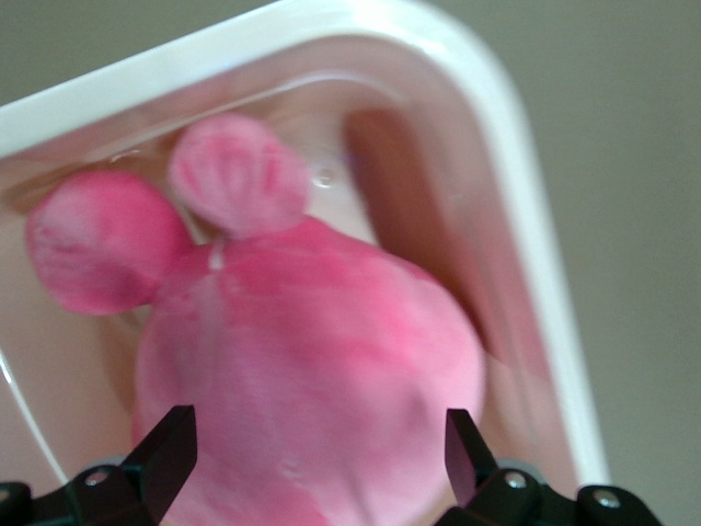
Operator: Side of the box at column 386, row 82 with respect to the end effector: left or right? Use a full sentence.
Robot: In this image, the box at column 386, row 82 sits on the gripper's right.
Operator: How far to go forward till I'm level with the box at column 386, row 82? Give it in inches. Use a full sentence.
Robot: The approach depth from the fingertips to the box at column 386, row 82 is about 2.2in.
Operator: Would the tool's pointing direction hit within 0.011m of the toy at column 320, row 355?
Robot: No
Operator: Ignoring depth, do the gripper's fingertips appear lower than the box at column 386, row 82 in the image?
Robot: Yes.
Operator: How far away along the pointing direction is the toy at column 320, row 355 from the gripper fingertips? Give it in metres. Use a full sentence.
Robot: Moving straight along its axis, the tool tip reaches the level of the toy at column 320, row 355 after 0.007m.
